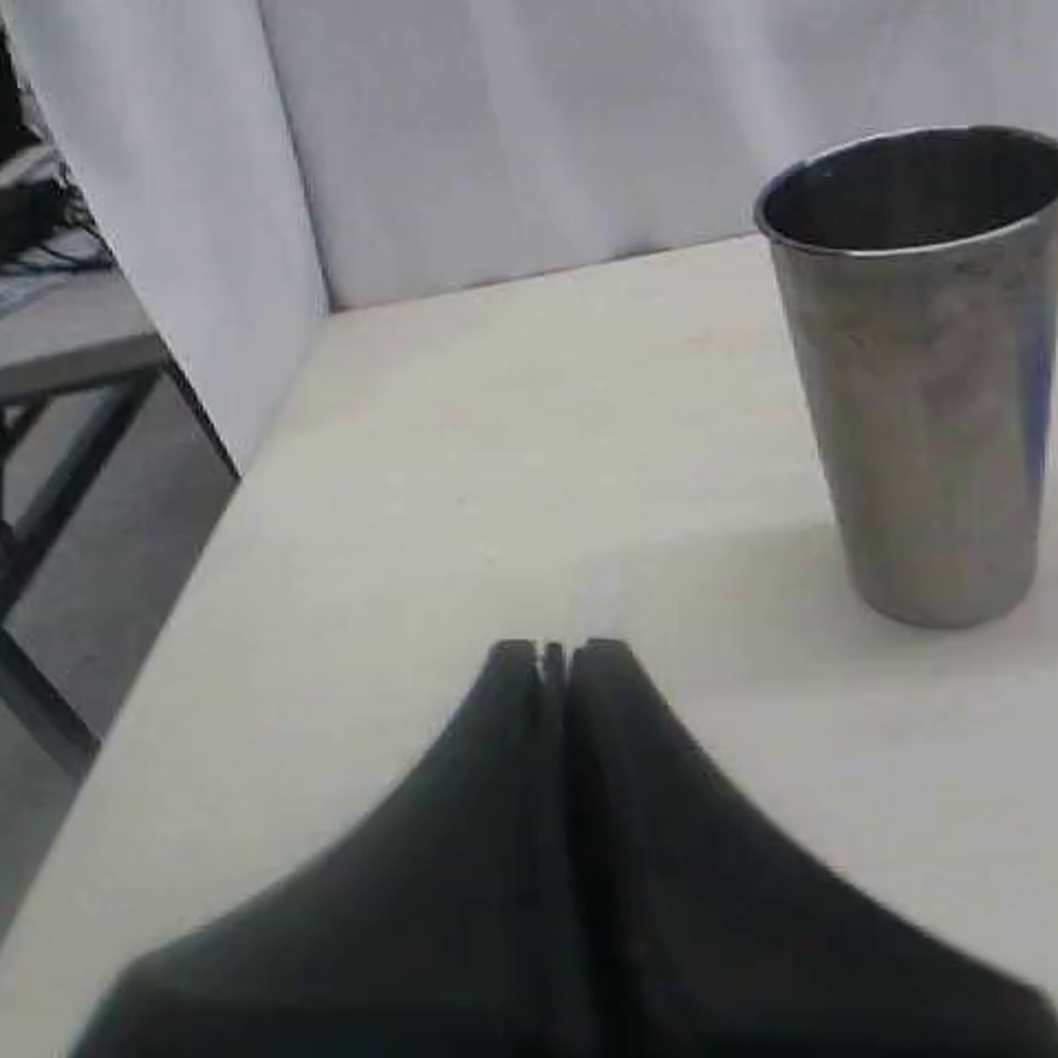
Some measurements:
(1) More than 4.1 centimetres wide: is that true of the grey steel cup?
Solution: Yes.
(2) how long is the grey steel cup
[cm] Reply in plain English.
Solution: Judging from the image, the grey steel cup is about 15 centimetres long.
